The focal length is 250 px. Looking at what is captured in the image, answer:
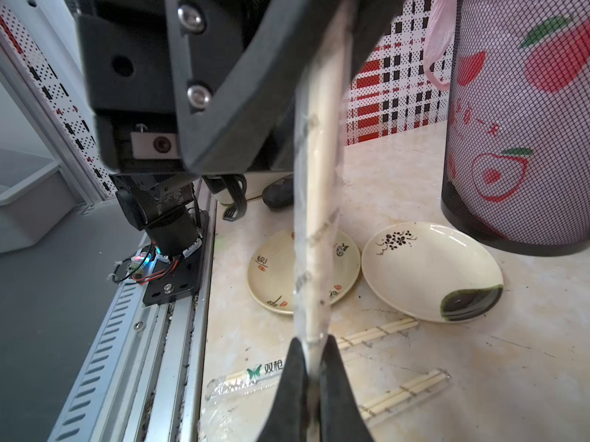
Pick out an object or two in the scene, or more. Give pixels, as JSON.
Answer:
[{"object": "chopsticks", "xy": [322, 153]}]

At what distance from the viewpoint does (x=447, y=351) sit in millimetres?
227

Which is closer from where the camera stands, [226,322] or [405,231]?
[226,322]

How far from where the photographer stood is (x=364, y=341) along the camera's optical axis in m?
0.25

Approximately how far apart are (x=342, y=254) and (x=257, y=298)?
0.13m

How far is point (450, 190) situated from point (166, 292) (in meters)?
0.42

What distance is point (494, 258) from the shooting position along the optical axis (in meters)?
0.30

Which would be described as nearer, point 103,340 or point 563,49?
point 563,49

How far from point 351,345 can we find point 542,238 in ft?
0.85

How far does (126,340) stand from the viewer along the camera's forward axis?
305mm

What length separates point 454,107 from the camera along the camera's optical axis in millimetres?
302

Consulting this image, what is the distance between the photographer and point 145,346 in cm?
29.1

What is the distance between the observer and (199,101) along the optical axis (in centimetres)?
8.0

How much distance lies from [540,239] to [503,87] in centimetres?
17.7

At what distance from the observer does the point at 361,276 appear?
1.031ft

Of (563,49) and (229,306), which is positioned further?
(229,306)

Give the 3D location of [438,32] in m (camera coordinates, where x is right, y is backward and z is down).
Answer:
(0.189, -0.309, -0.230)

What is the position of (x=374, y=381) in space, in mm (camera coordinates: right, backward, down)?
(72, -220, 134)
